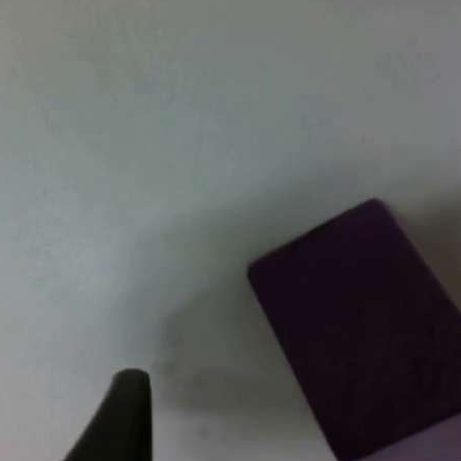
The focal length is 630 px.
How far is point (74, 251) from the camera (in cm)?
13.1
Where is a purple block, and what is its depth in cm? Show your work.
Location: (390, 364)
Edges: (302, 389), (458, 311)
Span in pixels = √((458 − 302)² + (389 − 311)²) = 174 px
True span ≈ 2.9 cm
Depth = focal length × true span ÷ span in pixels = 630 × 2.9 ÷ 174 = 10.5 cm
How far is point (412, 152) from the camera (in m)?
0.12
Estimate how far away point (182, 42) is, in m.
0.12
